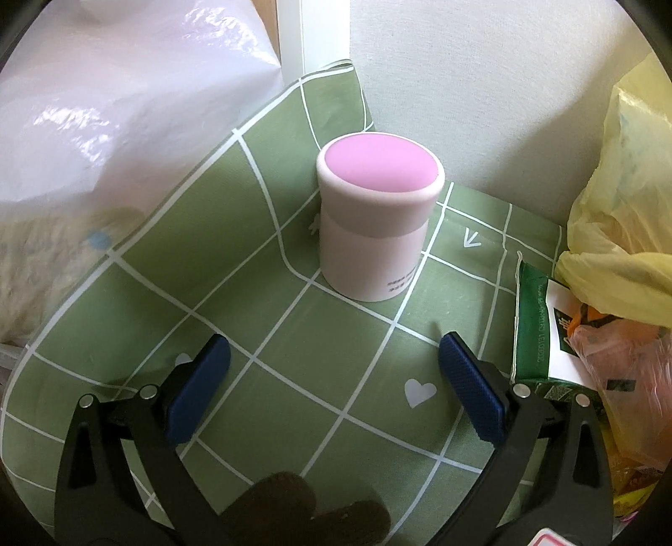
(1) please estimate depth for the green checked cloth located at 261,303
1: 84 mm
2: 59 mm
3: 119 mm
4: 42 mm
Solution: 3
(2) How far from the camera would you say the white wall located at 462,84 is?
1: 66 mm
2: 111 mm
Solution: 2
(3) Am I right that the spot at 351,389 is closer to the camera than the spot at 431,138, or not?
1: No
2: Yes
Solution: 2
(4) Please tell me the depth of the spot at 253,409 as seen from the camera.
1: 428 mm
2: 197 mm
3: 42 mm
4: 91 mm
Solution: 4
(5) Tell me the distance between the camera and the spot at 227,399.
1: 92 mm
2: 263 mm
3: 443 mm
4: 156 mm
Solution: 1
